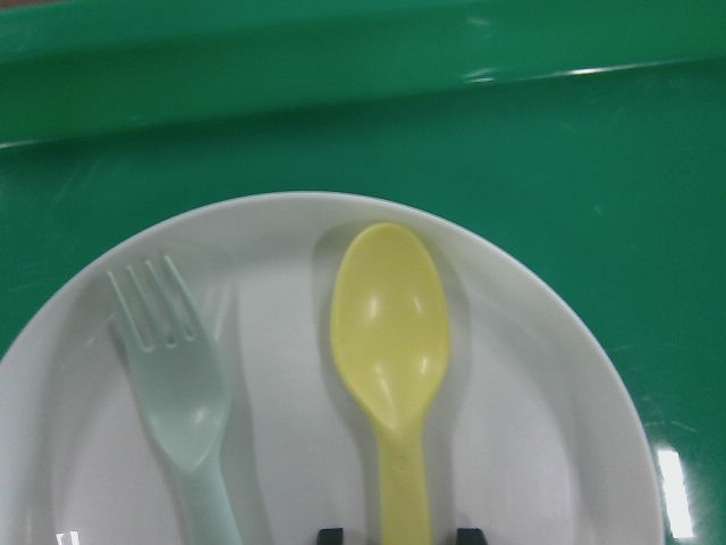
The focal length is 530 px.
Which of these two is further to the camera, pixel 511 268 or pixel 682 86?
pixel 682 86

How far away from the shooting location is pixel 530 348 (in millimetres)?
151

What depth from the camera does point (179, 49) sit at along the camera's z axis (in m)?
0.135

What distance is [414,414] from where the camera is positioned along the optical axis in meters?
0.146

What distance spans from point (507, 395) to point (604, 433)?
27 mm

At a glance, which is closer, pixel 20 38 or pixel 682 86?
pixel 20 38

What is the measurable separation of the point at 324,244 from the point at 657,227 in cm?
10.2

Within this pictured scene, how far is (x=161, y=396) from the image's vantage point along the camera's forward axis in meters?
0.146

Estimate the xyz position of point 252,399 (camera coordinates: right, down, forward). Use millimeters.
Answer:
(-32, 36, 154)

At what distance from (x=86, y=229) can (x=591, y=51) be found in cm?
16.0

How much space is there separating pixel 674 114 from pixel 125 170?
17.0cm

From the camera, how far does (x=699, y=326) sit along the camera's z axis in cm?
16.1

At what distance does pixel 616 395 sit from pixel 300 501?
93 millimetres

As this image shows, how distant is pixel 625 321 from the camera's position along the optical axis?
0.160 metres

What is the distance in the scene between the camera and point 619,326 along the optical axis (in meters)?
0.160

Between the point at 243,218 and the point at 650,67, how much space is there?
0.133m

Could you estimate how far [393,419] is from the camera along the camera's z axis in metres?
0.145

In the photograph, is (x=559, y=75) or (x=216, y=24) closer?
(x=216, y=24)

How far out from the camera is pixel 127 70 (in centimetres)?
13.9

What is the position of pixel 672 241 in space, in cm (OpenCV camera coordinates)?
(9.5, -1.1, 16.2)

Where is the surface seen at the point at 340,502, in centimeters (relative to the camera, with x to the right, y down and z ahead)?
(-0.7, 6.6, 15.3)
